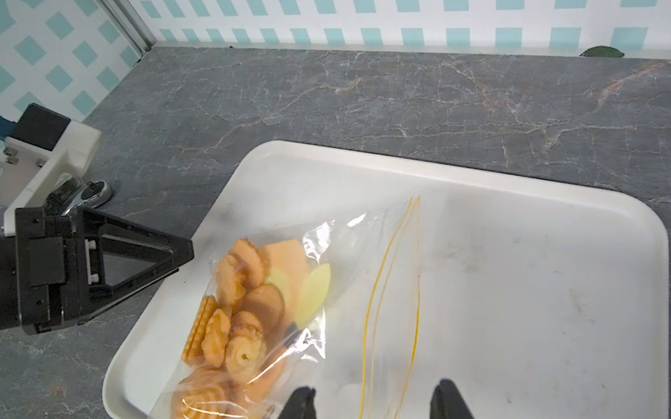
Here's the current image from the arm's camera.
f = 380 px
Distance, the spot at x=203, y=153 to the yellow zip strip at x=417, y=328? Report lengths in millimetres. Leave out the unit. -> 336
Estimate depth: the yellow zip strip at x=417, y=328. Report lengths in millimetres. Leave out the unit. -> 278
From where this photo was taken, how far away is the spot at x=635, y=367? Report lengths in millimetres. Leave out the unit. -> 219
Could you estimate how far the spot at x=375, y=90 is from the camera? Report lengths in millimetres. Leave out the unit. -> 445
Estimate how far from the lens the spot at x=483, y=232 is. Report lengths in millimetres. Leave out the unit. -> 300
